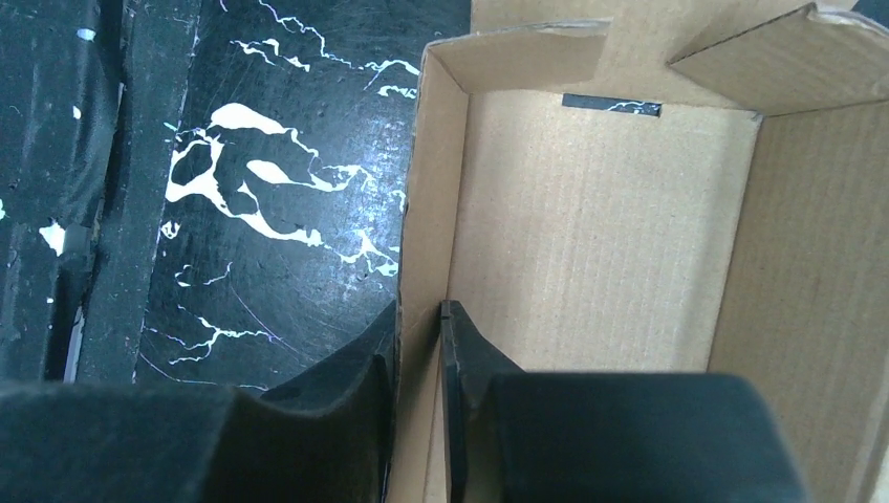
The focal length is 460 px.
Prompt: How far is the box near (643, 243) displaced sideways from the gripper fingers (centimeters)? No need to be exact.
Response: 7 cm to the right, roughly.

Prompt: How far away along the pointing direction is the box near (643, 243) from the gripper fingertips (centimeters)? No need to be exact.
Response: The box near (643, 243): 1 cm.

